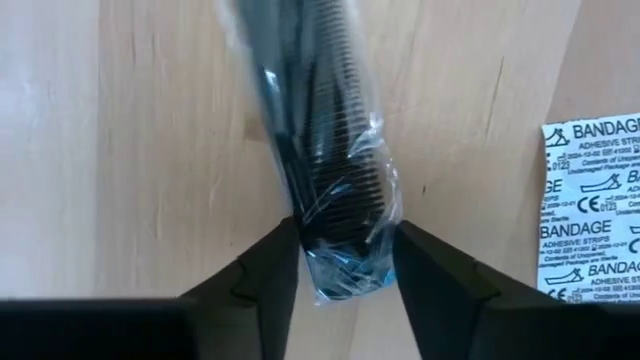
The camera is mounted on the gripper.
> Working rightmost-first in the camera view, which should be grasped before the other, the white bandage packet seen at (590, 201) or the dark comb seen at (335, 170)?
the white bandage packet
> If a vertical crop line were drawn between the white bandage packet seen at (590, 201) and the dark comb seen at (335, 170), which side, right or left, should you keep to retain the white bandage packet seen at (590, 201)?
right
